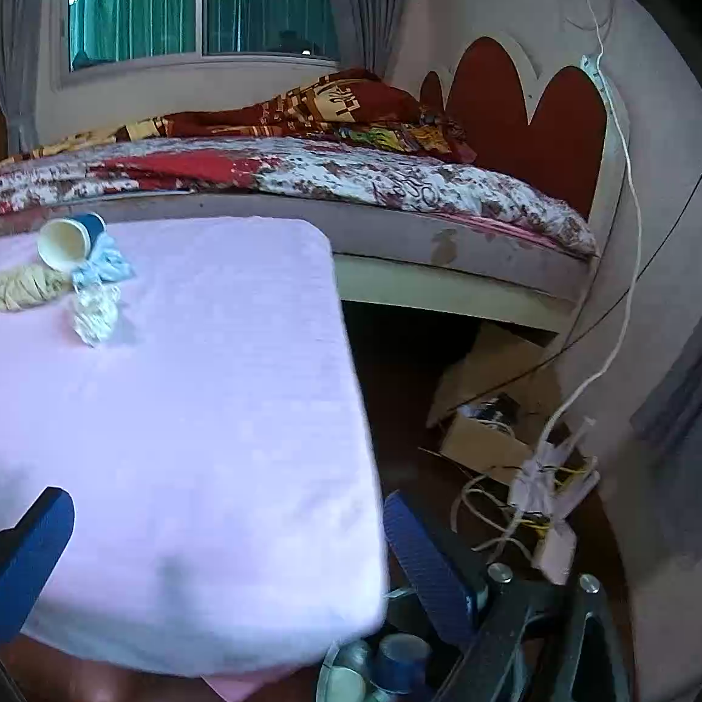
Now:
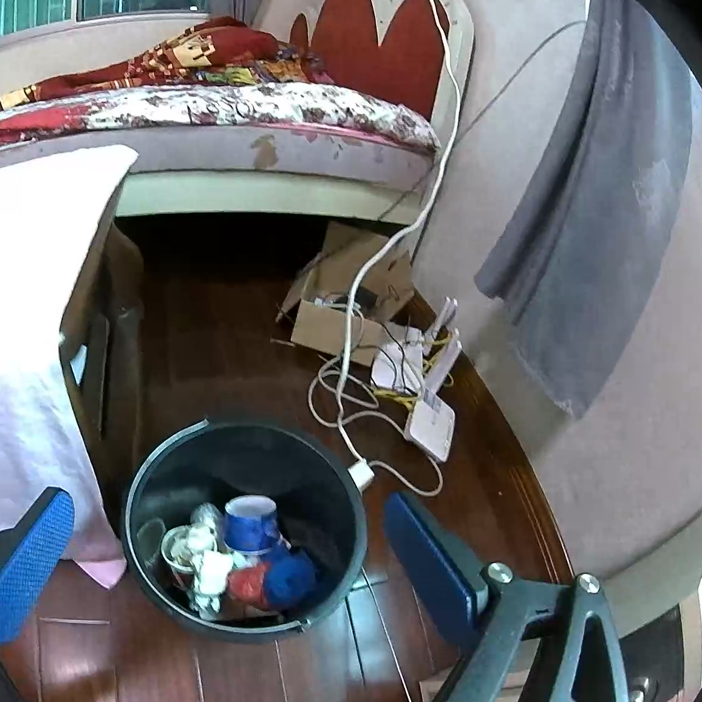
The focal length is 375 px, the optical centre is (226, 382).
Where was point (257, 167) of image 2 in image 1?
[434, 262]
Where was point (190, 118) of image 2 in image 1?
[376, 198]
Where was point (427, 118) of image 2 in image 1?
[586, 219]
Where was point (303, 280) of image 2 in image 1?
[451, 383]
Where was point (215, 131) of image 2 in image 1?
[399, 217]
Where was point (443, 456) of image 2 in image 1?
[559, 585]
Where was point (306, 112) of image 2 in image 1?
[485, 205]
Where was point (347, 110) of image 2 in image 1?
[521, 208]
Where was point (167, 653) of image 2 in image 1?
out of view
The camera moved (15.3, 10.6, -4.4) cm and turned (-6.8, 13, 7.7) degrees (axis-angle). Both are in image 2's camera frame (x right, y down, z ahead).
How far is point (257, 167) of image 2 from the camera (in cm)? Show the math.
In image 1: (434, 262)
Lens distortion: too large to triangulate
Depth ~ 68.9 cm
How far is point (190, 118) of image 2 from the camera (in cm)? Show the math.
In image 1: (376, 198)
Lens distortion: too large to triangulate
Depth ~ 58.8 cm
